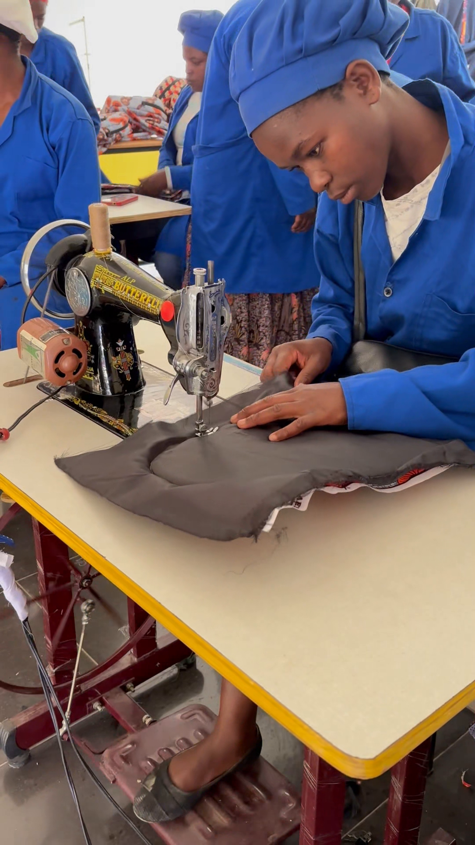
| the electric motor on machine distance from viewpoint (feet) | 5.7 |
| Euclidean distance the electric motor on machine at column 52, row 351 to the machine bed plate at column 129, row 405 (feet) | 0.5 |
| the machine bed plate at column 129, row 405 distance from viewpoint (feet) | 5.7 |
| the black sandal depth from viewpoint (feet) | 5.5 |
| d(the thread spool at column 100, row 228, the spot at pixel column 43, row 506) (feet) | 1.6 |
| the thread spool distance from viewpoint (feet) | 5.6 |
| camera range gap the spot at pixel column 363, row 288 over the spot at pixel column 43, row 506 (feet) | 1.0 |
| the spot at pixel column 363, row 288 distance from the black sandal at column 174, row 799 (feet) | 2.8 |
